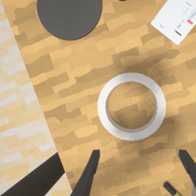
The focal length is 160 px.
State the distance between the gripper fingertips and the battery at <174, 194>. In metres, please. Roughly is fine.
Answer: 0.18
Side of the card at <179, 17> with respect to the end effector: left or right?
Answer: right
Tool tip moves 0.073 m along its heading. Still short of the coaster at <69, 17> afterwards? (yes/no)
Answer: yes
